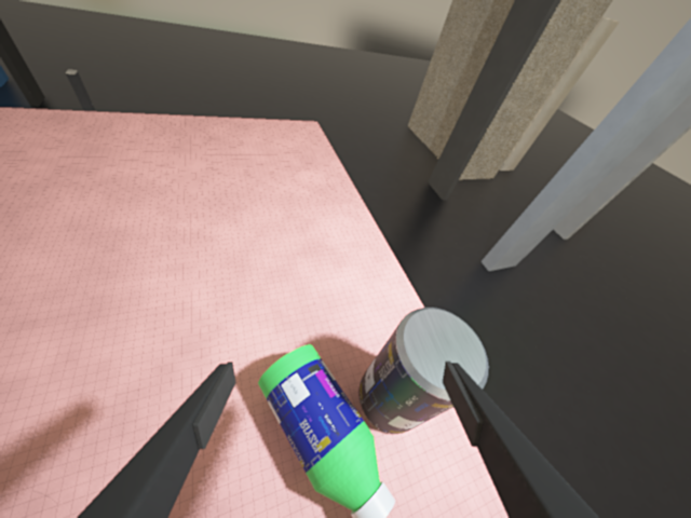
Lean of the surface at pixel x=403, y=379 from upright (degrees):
0
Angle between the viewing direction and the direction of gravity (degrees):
42
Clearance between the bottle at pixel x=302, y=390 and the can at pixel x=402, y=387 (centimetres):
1.3
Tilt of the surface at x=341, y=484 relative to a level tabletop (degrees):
46
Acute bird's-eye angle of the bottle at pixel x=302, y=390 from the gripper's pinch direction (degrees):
53
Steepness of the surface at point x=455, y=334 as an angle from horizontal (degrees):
0
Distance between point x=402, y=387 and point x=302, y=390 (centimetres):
7.8
